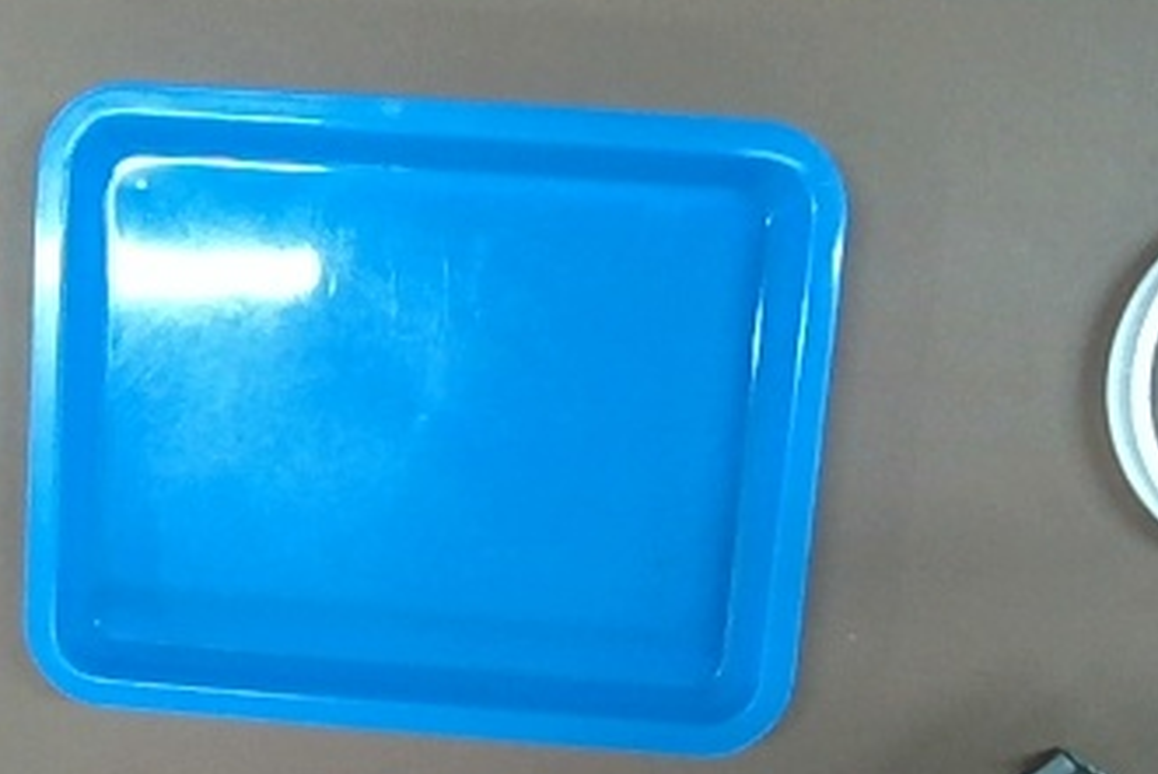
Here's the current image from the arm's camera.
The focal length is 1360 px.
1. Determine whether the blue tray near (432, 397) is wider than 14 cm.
Yes
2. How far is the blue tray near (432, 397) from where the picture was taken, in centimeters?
59.7 cm
